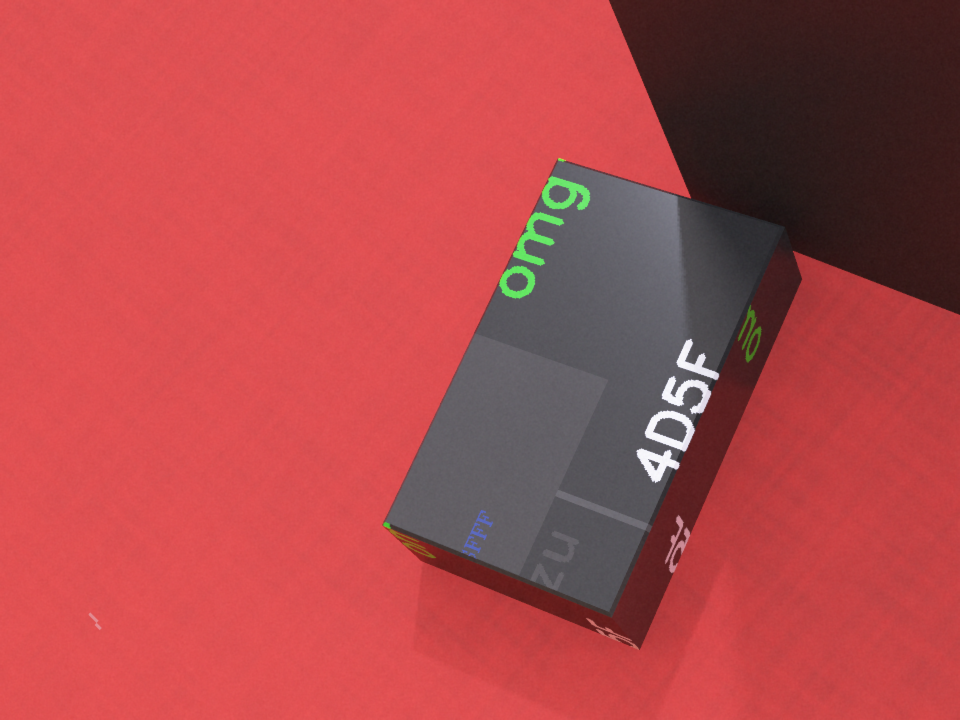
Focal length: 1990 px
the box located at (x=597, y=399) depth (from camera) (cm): 43.5
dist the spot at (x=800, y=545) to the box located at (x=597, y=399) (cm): 5.6
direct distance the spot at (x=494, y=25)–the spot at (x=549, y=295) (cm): 10.0
